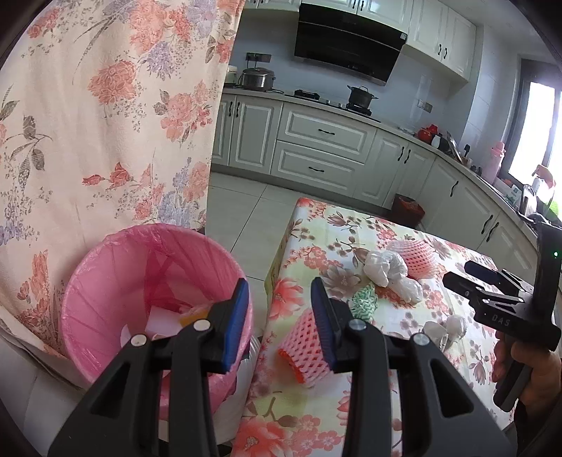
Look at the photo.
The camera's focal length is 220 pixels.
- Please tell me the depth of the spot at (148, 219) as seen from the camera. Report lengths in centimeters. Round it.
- From the lens, the spot at (148, 219) is about 39 cm away.
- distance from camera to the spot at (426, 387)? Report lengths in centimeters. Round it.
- The camera is separated from the spot at (426, 387) by 4 cm.
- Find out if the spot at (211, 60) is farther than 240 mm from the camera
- Yes.
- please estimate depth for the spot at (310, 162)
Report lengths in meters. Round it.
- The spot at (310, 162) has a depth from the camera of 1.69 m.
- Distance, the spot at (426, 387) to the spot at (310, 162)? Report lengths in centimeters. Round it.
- As the crow flies, the spot at (426, 387) to the spot at (310, 162) is 177 cm.
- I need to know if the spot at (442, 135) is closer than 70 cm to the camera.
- No.
